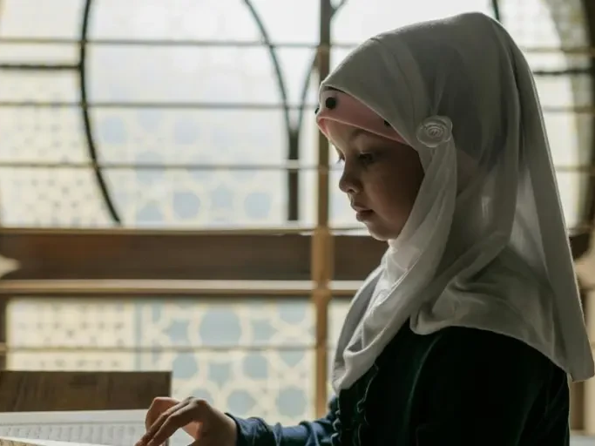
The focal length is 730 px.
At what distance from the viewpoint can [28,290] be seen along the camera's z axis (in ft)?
6.45

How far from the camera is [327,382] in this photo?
1.94 m

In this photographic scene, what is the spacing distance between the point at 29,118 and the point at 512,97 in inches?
59.3

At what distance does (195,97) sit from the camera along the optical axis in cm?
199

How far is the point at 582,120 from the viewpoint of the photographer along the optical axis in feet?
6.92

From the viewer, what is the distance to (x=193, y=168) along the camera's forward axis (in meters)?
1.94

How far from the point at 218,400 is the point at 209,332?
0.62ft

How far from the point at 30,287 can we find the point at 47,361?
230mm

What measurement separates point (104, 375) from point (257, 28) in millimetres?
1064

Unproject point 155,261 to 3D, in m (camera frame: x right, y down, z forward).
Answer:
(-0.40, 0.11, 2.03)

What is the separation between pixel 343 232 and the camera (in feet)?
6.68

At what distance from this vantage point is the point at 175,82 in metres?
1.99

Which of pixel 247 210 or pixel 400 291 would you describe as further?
pixel 247 210

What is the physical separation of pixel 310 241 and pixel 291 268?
93 millimetres

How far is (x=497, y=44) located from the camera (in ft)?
2.77

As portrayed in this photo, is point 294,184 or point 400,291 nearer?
point 400,291

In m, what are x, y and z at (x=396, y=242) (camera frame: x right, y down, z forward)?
(0.12, 0.02, 0.89)

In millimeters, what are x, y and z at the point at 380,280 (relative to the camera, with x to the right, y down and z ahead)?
(114, 80, 1012)

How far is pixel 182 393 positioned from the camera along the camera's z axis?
200 cm

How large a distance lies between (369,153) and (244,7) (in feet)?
3.97
